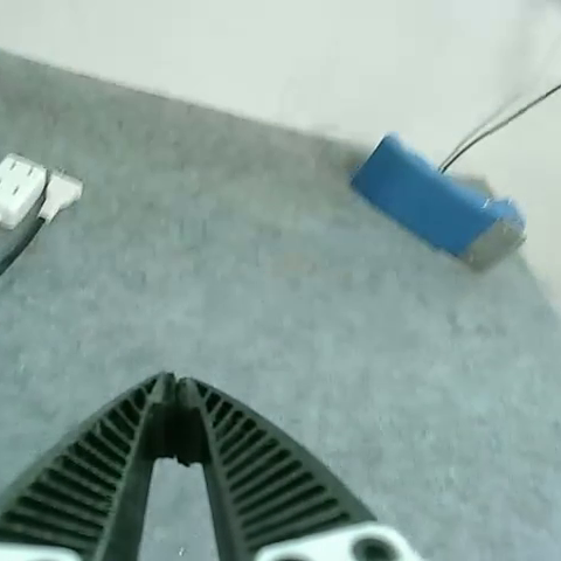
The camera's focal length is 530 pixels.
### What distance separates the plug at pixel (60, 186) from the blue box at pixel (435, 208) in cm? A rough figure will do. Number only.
33

